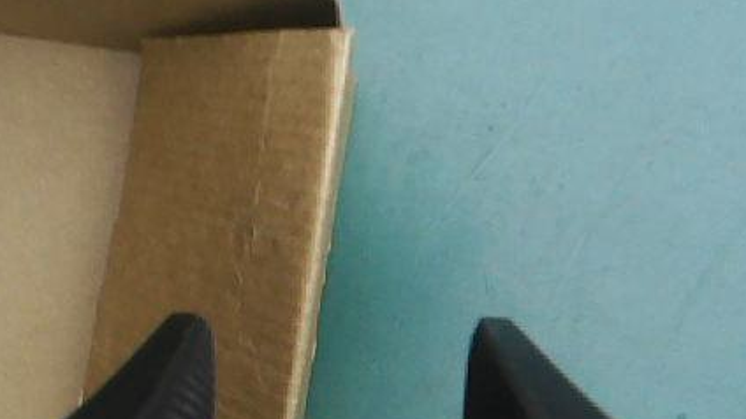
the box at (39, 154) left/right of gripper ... left
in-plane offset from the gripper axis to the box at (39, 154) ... left by 10.2 cm, down by 3.4 cm
